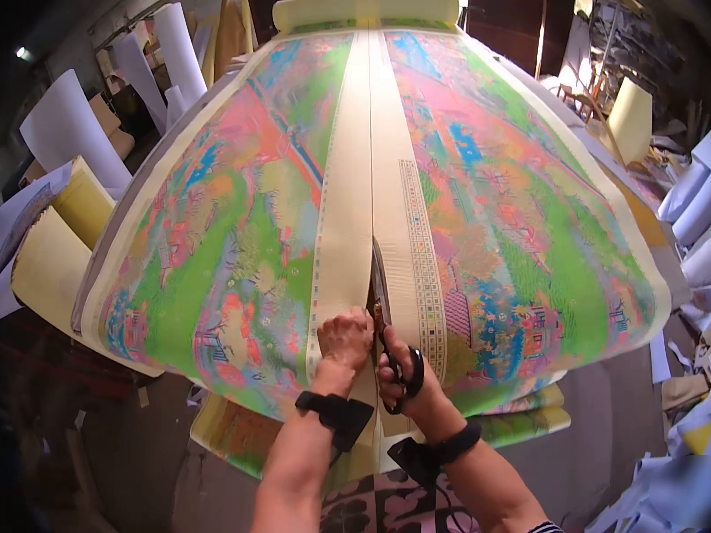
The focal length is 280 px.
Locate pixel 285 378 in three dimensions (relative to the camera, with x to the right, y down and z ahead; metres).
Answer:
(-0.107, 0.166, 0.378)

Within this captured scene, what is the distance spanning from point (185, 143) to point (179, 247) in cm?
51.7

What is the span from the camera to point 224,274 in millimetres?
471

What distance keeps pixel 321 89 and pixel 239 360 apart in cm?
89.6

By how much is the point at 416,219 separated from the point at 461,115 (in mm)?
509

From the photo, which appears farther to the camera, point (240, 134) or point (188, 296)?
point (240, 134)

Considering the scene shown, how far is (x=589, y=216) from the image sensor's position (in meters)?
0.480

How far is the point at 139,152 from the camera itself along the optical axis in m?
1.899

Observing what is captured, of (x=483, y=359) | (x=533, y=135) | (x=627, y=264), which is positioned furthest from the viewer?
(x=533, y=135)

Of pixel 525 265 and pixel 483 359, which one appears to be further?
pixel 525 265

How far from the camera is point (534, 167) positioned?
0.581 metres

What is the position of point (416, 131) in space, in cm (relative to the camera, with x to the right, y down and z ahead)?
(15.7, -35.9, 65.4)

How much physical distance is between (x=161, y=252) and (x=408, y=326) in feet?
1.817

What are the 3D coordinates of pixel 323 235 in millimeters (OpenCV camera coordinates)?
(-56, -53, 478)

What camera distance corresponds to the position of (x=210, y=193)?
1.981 ft

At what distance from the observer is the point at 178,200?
60.9cm

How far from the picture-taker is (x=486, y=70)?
3.310 ft

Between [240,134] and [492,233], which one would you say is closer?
[492,233]

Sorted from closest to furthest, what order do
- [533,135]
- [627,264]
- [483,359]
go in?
[483,359], [627,264], [533,135]

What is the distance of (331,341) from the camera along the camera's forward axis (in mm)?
329

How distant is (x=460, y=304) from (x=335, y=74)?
100.2cm

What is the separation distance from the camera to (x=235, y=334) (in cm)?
39.7

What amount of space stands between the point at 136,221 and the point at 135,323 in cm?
35.6
